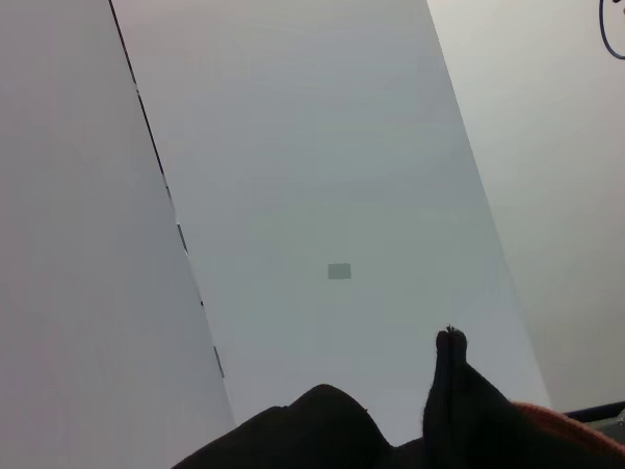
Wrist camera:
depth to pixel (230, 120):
0.85m
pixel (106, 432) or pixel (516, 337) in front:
pixel (106, 432)
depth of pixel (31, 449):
0.55m
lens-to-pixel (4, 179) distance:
0.61m
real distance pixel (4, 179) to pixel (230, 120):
0.31m
